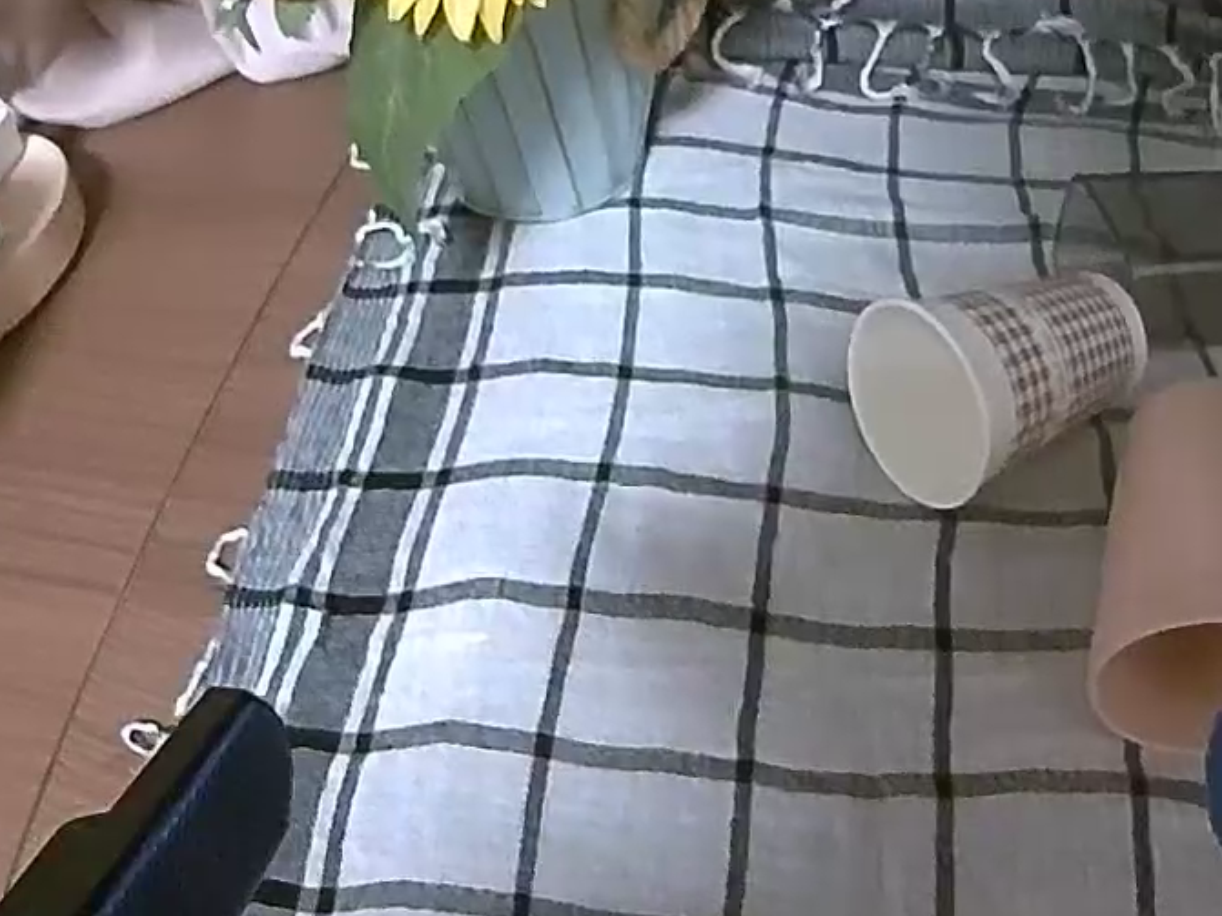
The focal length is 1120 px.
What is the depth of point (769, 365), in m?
0.441
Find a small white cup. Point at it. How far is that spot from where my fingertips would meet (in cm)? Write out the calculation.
Where the fingertips would meet: at (745, 669), depth ≈ 13.1 cm
Small white cup: at (967, 379), depth ≈ 35.1 cm
Ahead = object depth − fingertip depth = 35.1 − 13.1 = 22.0 cm
Right of the fingertips ≈ 7.0 cm
Down from the fingertips ≈ -3.4 cm
Distance = √(ahead² + right² + down²) = √(22.0² + 7.0² + (-3.4)²) = 23.3 cm
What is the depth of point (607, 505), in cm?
38.9
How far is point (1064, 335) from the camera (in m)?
0.375
